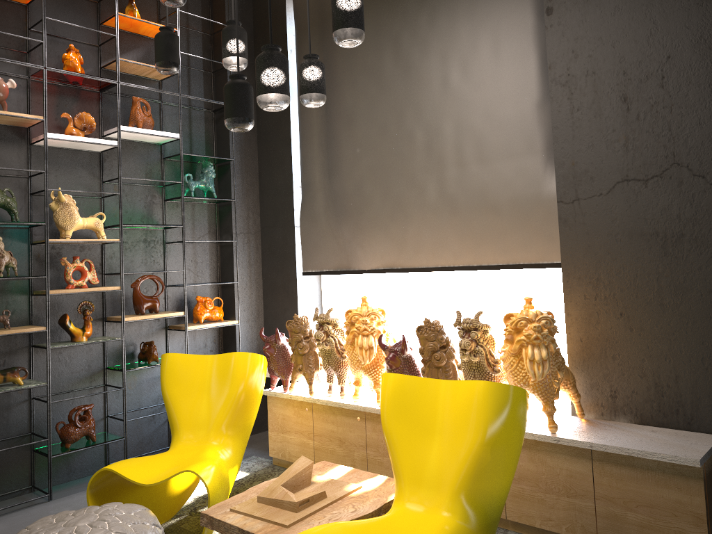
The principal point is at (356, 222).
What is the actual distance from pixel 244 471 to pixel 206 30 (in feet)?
11.7

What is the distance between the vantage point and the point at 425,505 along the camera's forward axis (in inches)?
95.7

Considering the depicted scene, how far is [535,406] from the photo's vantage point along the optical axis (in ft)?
11.3

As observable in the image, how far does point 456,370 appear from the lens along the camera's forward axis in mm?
3360

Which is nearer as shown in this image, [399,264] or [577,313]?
[577,313]

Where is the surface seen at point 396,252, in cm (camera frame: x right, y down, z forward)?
(29, 21, 434)

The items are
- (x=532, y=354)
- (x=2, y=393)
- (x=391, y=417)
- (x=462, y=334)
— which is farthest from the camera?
(x=2, y=393)

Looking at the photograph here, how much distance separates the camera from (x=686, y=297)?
2906 mm

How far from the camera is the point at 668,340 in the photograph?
116 inches

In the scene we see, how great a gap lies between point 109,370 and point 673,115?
3.94 m

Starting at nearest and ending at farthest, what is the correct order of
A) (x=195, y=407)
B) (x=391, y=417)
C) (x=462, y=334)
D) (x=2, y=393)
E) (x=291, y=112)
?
(x=391, y=417), (x=462, y=334), (x=195, y=407), (x=2, y=393), (x=291, y=112)

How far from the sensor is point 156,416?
184 inches

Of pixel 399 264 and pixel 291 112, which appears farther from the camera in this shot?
pixel 291 112

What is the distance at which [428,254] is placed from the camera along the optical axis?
416cm

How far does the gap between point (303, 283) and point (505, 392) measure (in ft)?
9.34

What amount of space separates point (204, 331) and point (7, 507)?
1.81 m

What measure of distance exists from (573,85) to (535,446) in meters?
1.87

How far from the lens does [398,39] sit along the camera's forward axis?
436cm

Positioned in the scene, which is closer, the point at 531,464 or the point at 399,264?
the point at 531,464

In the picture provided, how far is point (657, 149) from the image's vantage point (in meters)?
3.00

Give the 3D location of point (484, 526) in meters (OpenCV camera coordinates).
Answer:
(0.49, 1.17, 2.37)

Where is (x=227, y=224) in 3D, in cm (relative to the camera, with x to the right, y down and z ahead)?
(-108, 2, 516)

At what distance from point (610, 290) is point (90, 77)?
11.7 feet
